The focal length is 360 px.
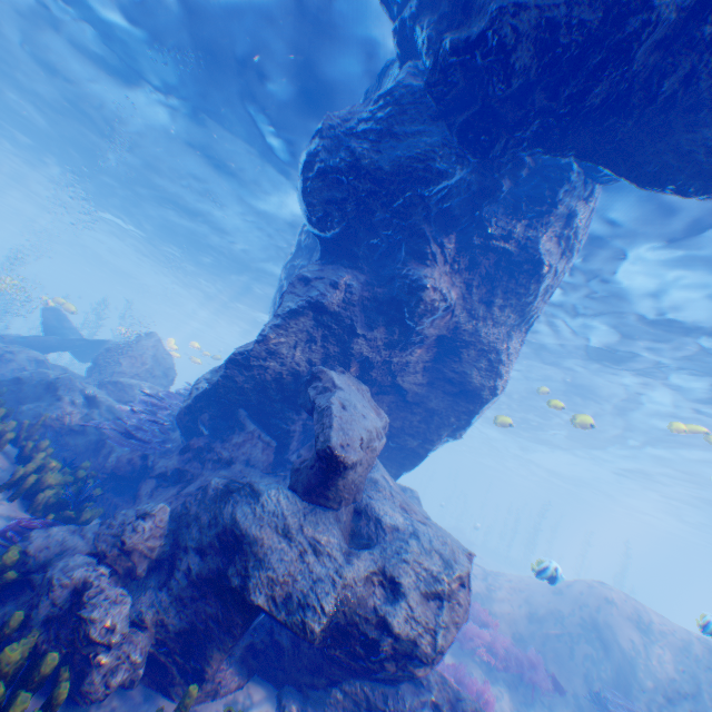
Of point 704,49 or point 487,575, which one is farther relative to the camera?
point 487,575

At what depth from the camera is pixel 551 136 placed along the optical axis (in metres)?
5.88

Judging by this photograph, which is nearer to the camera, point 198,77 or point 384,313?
point 384,313

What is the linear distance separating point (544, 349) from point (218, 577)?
60.1 ft

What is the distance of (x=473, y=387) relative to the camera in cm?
905

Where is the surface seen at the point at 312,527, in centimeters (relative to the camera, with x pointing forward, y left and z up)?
(514, 63, -248)

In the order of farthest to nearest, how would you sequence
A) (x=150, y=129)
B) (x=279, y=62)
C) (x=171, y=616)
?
(x=150, y=129) > (x=279, y=62) > (x=171, y=616)

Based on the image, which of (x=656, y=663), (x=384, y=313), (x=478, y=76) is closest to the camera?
(x=478, y=76)

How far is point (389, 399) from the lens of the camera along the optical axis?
372 inches

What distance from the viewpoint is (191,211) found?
20.9 meters

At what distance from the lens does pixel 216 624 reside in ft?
15.1

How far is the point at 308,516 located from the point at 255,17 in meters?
11.7

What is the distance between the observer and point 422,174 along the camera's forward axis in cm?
679

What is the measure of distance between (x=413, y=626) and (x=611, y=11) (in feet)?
26.9

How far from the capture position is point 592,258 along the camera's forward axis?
1160 centimetres

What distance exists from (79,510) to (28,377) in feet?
16.3

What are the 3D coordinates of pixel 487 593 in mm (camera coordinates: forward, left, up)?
(13406, -4965, -8944)

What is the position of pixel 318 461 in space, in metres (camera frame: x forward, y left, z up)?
(5.13, 0.54, -1.52)

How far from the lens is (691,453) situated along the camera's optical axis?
22891 millimetres

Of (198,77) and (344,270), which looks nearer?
(344,270)

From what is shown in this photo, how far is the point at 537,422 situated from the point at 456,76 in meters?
30.3

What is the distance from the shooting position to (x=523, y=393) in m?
25.6

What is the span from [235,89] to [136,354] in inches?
395
